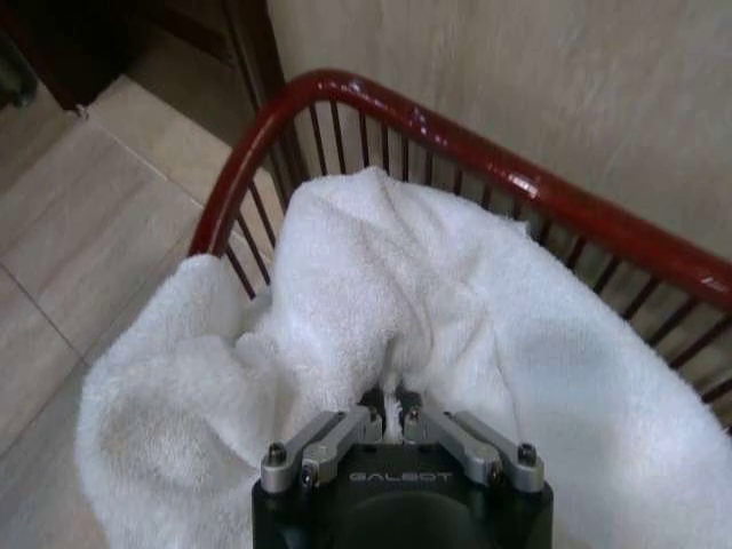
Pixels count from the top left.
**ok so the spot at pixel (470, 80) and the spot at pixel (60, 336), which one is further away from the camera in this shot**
spot at pixel (60, 336)

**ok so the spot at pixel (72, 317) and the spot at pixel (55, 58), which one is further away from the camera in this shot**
spot at pixel (55, 58)

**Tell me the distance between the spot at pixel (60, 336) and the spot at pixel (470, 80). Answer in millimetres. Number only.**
795

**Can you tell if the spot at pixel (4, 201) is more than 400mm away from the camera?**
yes

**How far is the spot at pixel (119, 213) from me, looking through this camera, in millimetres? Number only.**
772

